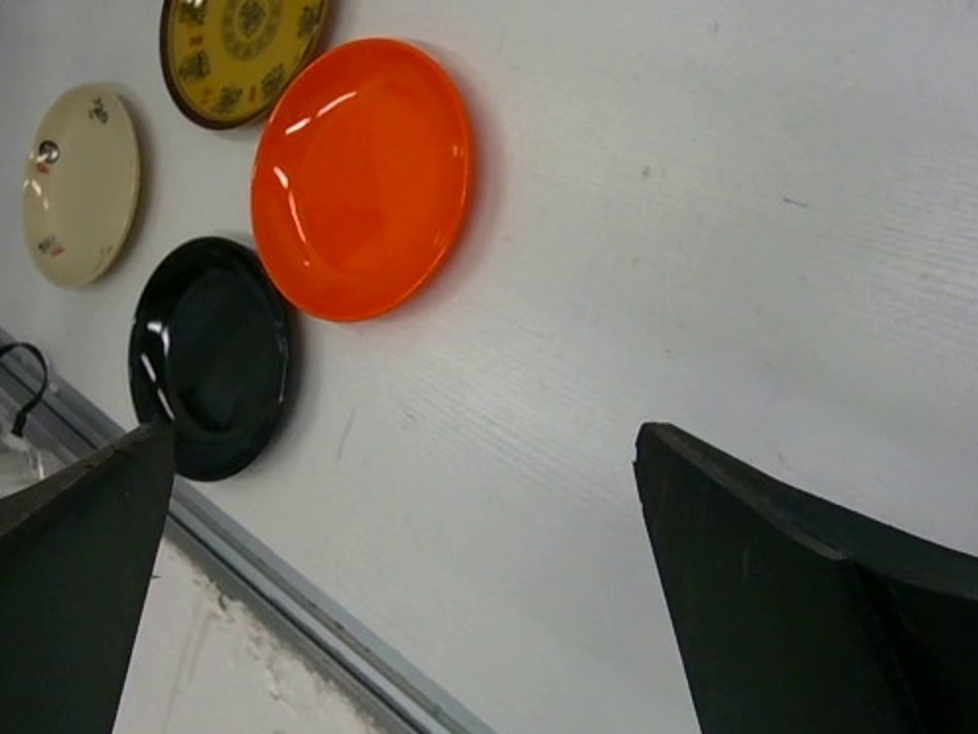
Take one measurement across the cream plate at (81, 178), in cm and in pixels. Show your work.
Real size ≈ 14.9 cm
Edges: (81, 85), (81, 285)
Apparent size = 285 − 85 = 200 px
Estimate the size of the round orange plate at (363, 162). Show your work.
Real size ≈ 14.7 cm
Edges: (332, 318), (392, 40)
Apparent size = √((392 − 332)² + (318 − 40)²) = 284 px
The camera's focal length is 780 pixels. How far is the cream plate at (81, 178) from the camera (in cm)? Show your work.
Distance from the camera = focal length × real size / apparent size = 780 × 14.9 / 200 = 58.1 cm
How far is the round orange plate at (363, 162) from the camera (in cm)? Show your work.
Distance from the camera = focal length × real size / apparent size = 780 × 14.7 / 284 = 40.4 cm
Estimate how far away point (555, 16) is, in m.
0.360
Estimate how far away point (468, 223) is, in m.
0.383
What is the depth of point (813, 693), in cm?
8.5
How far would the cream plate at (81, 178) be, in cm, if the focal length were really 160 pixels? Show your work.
Distance from the camera = focal length × real size / apparent size = 160 × 14.9 / 200 = 11.9 cm
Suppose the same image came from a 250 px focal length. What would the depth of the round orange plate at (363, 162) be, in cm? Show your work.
Distance from the camera = focal length × real size / apparent size = 250 × 14.7 / 284 = 12.9 cm
